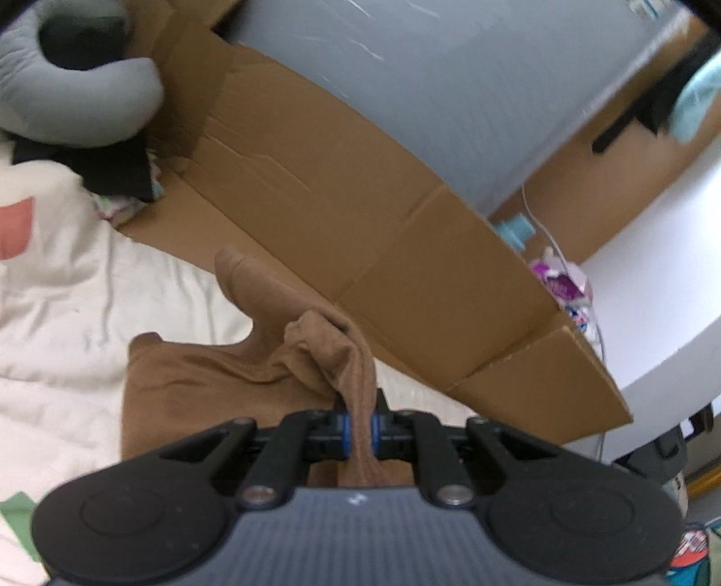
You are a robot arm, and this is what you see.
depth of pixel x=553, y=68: 26.7 centimetres.
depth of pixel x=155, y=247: 31.8 centimetres.
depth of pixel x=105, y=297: 23.0 centimetres.
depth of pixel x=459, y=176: 39.6 centimetres.
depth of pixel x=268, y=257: 43.8 centimetres.
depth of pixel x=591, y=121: 43.7 centimetres.
